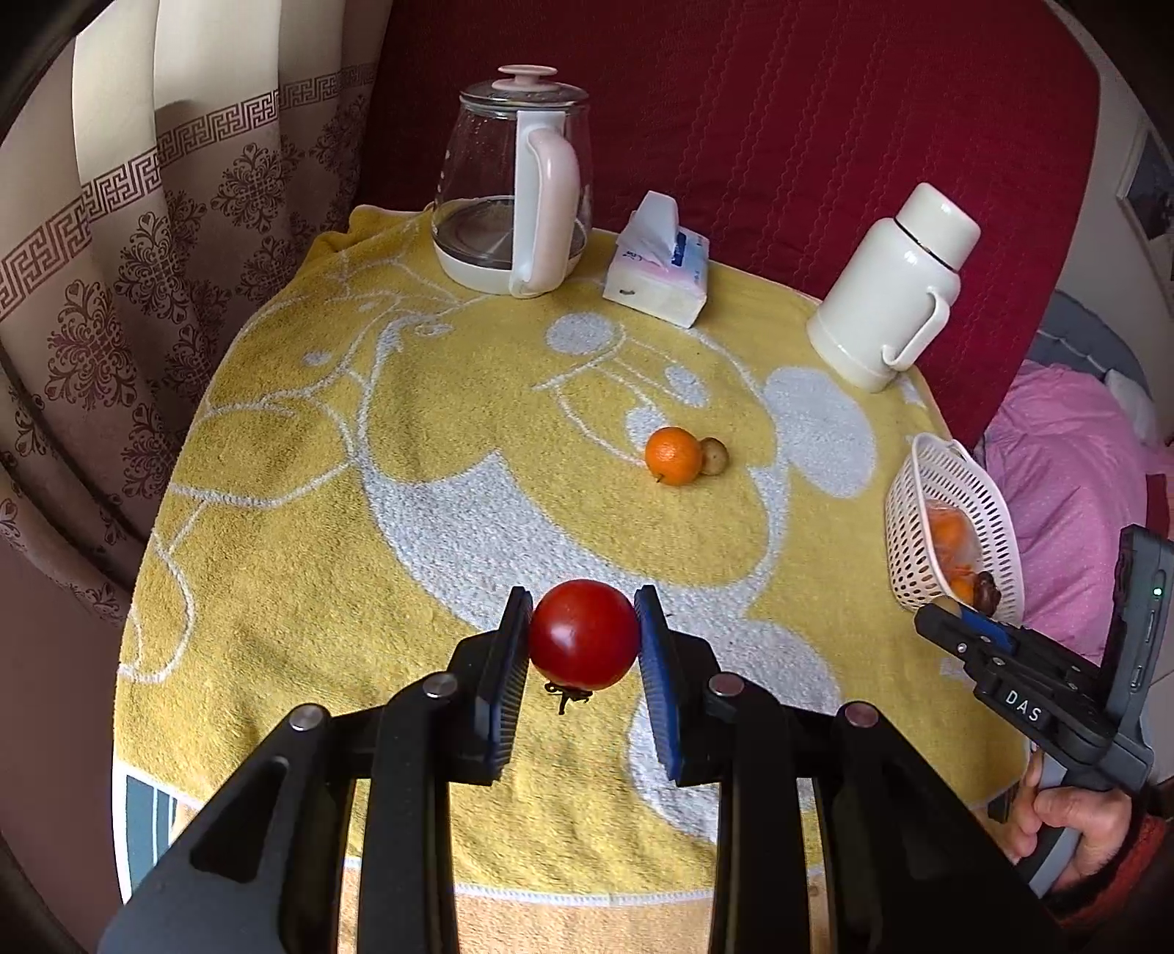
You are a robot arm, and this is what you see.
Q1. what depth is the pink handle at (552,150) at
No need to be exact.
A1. 24 centimetres.

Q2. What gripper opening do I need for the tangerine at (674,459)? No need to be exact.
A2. 4 centimetres.

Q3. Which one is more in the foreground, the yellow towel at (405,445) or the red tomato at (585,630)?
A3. The red tomato.

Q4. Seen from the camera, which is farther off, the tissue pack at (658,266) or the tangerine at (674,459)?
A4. The tissue pack.

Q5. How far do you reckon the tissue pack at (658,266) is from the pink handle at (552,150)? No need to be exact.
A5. 16 centimetres.

